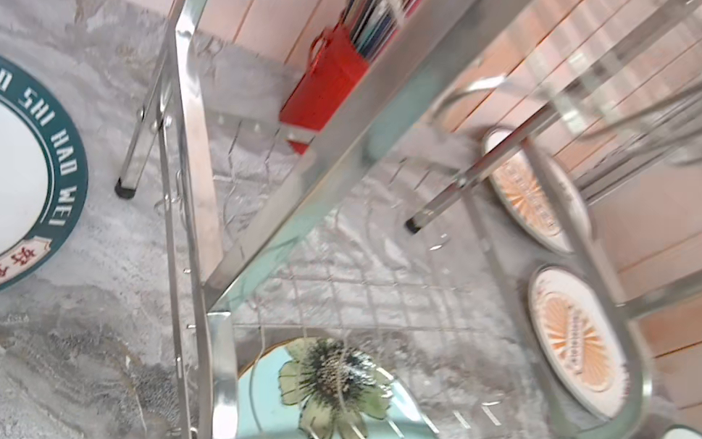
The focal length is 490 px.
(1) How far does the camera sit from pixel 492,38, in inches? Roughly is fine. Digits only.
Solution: 4
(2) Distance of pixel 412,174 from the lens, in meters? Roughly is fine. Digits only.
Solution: 0.61
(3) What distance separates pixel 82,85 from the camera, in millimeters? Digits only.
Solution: 387
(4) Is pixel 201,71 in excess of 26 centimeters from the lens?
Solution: yep
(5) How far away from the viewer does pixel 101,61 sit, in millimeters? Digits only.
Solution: 412
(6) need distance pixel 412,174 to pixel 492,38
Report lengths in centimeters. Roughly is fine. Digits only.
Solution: 51
